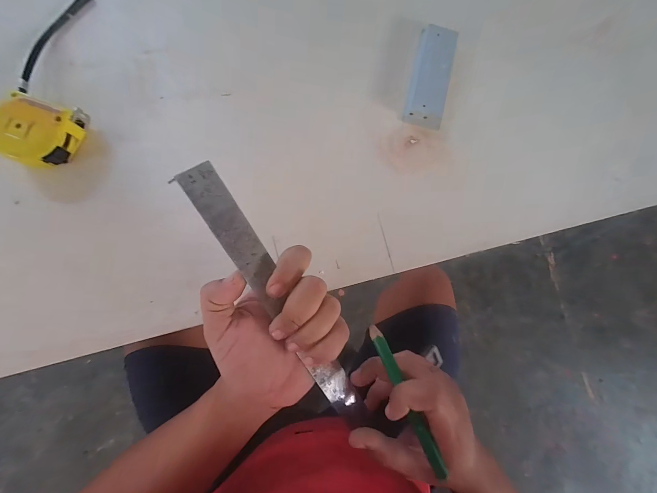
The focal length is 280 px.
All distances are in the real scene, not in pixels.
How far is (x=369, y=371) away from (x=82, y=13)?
493mm

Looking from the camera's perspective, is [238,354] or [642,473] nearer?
[238,354]

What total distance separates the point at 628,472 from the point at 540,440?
0.319m

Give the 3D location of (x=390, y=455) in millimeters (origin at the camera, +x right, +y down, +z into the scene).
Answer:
(52, 177, 234)

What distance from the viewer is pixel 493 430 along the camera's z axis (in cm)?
84.7

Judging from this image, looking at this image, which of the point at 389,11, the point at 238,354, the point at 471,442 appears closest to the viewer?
the point at 238,354

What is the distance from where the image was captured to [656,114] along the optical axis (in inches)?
32.41

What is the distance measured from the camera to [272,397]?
0.221 metres

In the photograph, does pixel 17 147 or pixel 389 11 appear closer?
pixel 17 147

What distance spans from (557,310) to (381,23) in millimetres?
1033

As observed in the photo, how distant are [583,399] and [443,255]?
101.2 centimetres

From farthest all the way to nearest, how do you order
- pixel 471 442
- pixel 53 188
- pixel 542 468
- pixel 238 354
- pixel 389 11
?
pixel 542 468
pixel 389 11
pixel 53 188
pixel 471 442
pixel 238 354

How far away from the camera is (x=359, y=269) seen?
0.302 m

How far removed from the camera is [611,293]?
0.945 metres

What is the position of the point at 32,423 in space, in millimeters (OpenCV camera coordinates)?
(-817, 487, 761)

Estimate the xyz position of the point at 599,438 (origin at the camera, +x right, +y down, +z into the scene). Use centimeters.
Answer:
(85.2, 60.6, 86.8)

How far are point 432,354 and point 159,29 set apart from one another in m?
0.486

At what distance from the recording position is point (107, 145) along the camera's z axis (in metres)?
0.300

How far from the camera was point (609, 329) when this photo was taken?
93.3 cm

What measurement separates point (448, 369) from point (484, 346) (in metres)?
0.491

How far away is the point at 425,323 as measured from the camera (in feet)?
1.645

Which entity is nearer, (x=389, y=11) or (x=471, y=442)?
(x=471, y=442)

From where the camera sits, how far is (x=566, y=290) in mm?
927
